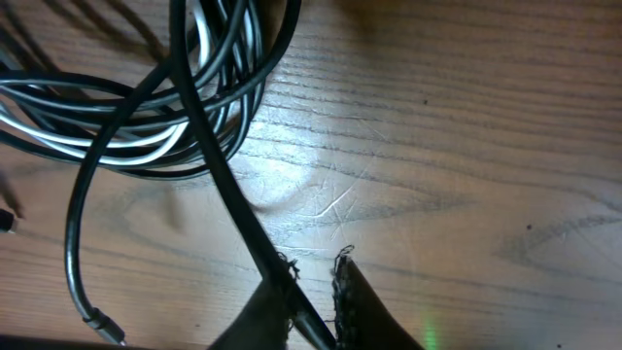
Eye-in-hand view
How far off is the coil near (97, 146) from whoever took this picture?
12.7 cm
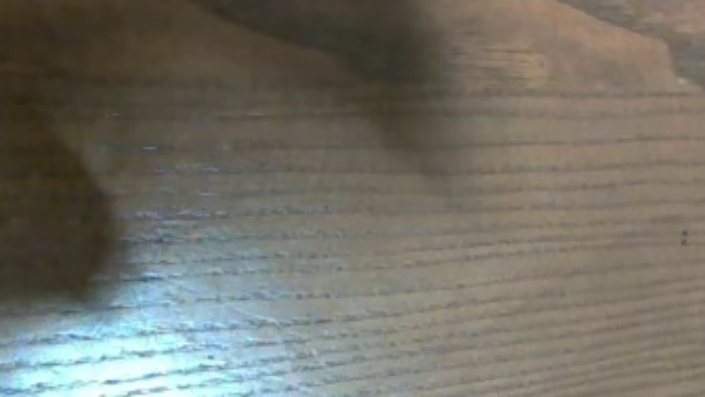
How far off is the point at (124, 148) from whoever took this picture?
11.2 cm
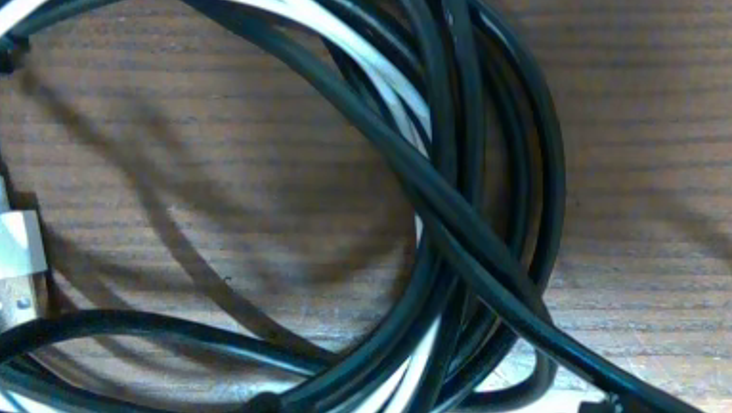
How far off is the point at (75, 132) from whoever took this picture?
14.0 cm
